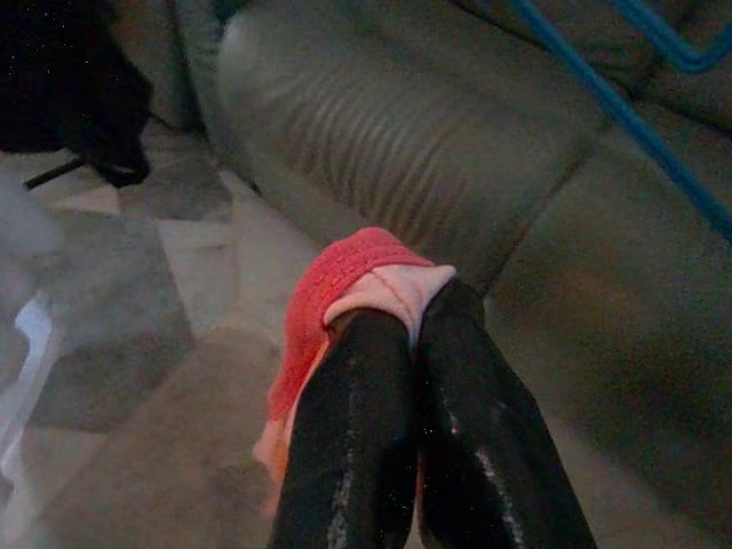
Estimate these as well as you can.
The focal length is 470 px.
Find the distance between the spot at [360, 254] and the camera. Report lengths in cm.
9.2 cm
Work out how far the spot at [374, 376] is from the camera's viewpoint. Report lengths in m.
0.063 m
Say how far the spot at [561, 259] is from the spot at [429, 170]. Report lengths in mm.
180 mm
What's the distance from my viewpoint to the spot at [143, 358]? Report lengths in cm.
75.1 cm
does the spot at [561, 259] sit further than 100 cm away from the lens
nope
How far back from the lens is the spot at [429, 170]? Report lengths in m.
0.553 m
